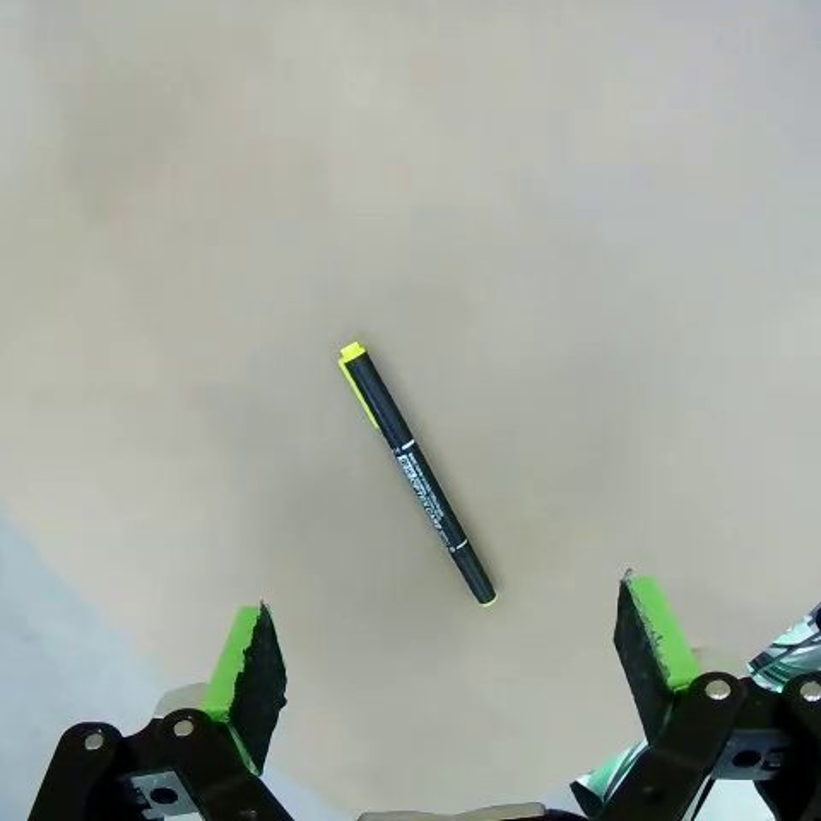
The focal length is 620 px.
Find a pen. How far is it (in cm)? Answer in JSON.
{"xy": [413, 474], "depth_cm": 26.2}
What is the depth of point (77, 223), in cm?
25.7
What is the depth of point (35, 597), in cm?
137.0
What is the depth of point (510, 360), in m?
0.256
